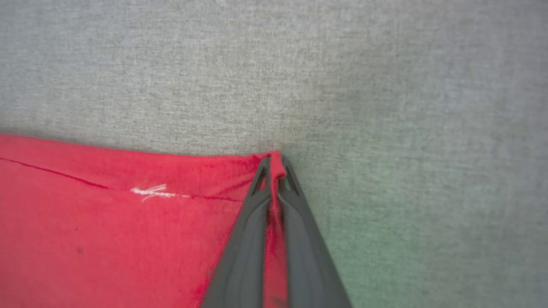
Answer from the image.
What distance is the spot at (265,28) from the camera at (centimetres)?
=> 9.6 centimetres
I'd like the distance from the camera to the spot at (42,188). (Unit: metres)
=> 0.106 metres
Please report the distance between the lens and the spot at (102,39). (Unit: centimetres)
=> 10.7 centimetres
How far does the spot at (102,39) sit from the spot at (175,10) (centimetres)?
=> 4.3 centimetres
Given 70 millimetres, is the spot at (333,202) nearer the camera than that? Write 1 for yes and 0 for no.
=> 0
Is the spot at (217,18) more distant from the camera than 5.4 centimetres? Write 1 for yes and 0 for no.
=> 1
